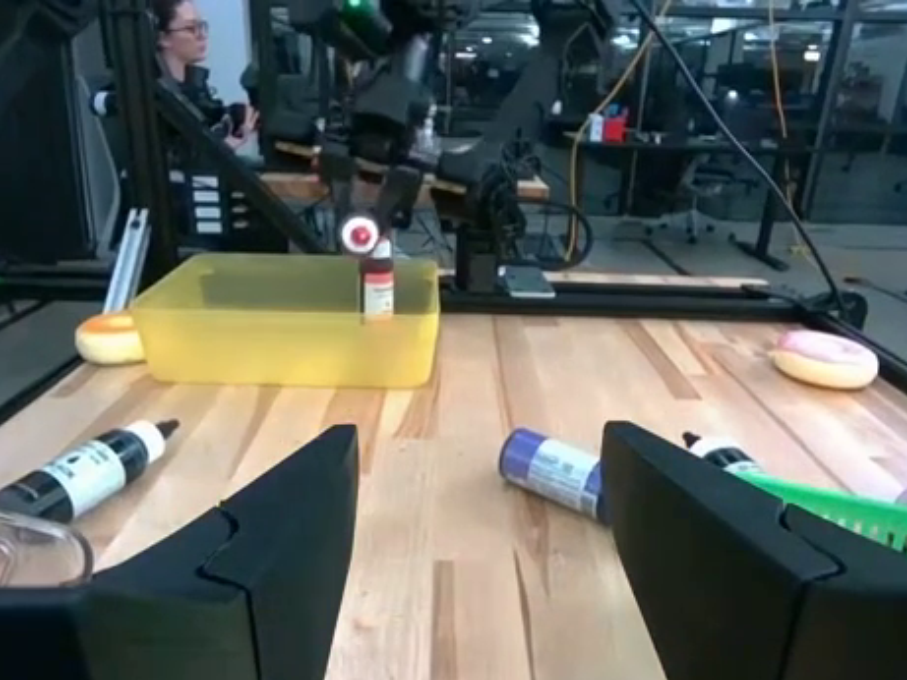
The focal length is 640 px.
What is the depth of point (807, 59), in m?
4.237
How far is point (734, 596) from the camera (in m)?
0.069
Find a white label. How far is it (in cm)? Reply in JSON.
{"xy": [89, 470], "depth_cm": 36.4}
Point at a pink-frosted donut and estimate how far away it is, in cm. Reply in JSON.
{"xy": [823, 360], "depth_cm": 55.7}
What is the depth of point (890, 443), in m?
0.470
